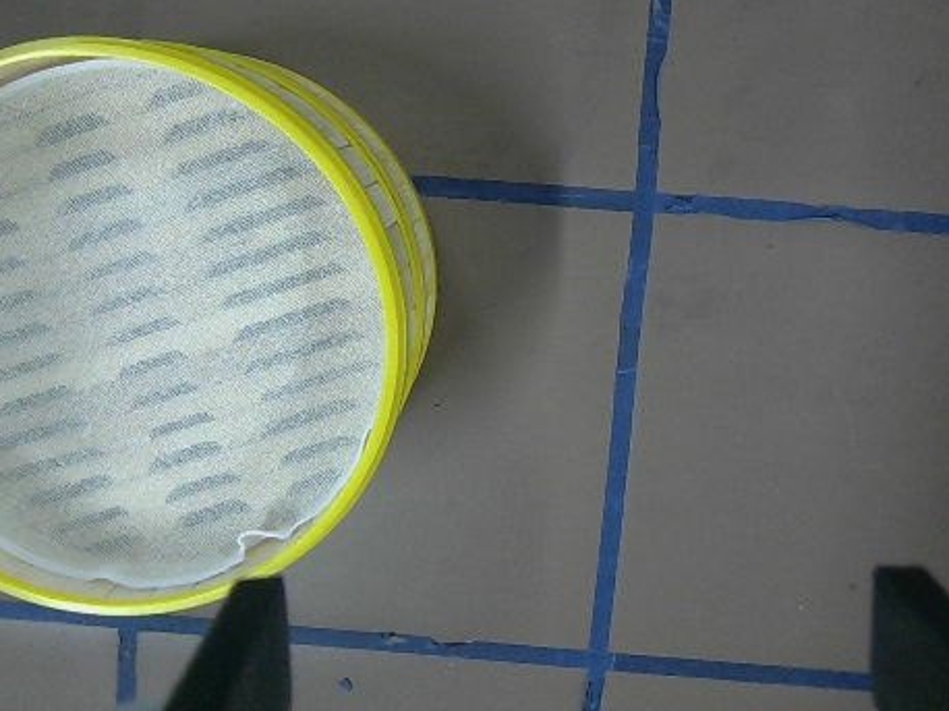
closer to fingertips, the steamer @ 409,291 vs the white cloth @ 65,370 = steamer
